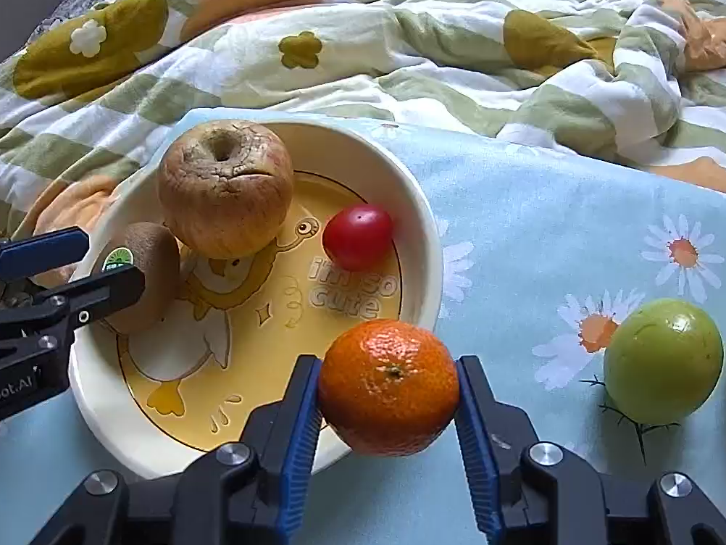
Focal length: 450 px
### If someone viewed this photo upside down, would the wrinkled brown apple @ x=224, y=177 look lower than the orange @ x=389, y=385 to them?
Yes

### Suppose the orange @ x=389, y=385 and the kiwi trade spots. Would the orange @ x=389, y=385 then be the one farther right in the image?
No

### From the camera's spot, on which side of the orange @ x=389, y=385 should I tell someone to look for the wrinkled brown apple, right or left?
Left

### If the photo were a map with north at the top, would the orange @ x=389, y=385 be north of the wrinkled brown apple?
No

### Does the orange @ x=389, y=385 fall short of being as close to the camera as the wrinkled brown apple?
No

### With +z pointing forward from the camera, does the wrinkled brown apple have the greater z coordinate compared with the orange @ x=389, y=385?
Yes

